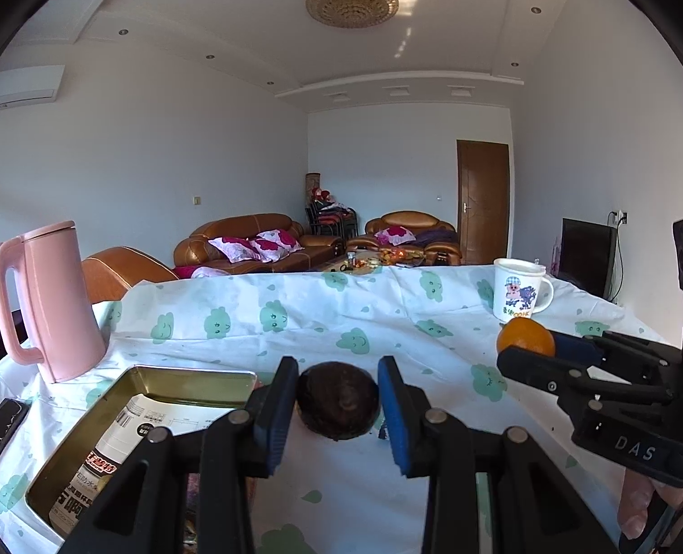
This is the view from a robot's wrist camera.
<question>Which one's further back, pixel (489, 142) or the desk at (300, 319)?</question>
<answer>pixel (489, 142)</answer>
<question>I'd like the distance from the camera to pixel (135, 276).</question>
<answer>approx. 101 centimeters</answer>
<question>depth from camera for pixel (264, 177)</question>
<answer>approx. 369 centimeters</answer>
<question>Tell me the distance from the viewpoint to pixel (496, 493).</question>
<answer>approx. 5 centimeters</answer>
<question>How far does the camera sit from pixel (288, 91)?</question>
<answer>approx. 355 centimeters</answer>
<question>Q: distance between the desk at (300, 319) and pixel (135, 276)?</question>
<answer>approx. 106 centimeters</answer>
